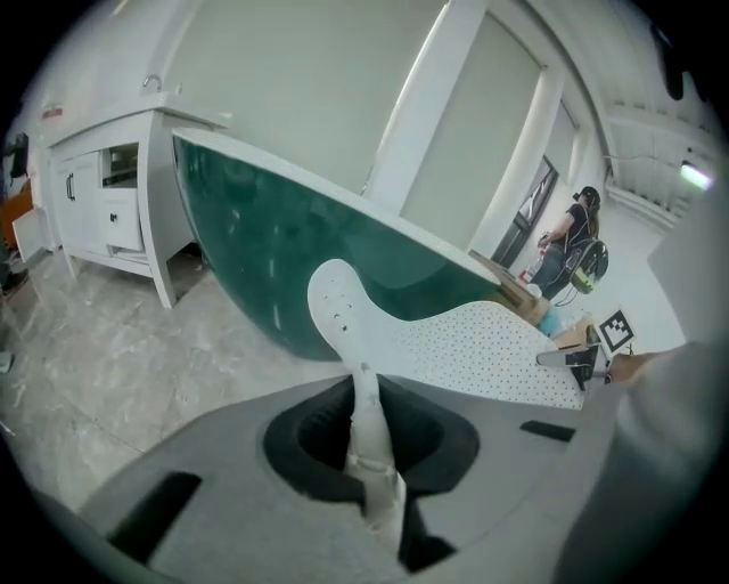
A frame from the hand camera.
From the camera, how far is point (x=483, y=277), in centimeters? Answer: About 48.8cm from the camera.
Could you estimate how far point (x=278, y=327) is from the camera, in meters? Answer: Depth: 0.449m.
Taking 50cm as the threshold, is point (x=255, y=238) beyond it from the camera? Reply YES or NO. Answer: NO
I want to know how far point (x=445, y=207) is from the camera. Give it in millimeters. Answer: Depth: 1145mm.
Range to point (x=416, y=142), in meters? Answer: Looks like 0.743m.
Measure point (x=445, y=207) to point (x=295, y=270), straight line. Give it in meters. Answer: Roughly 1.255m.
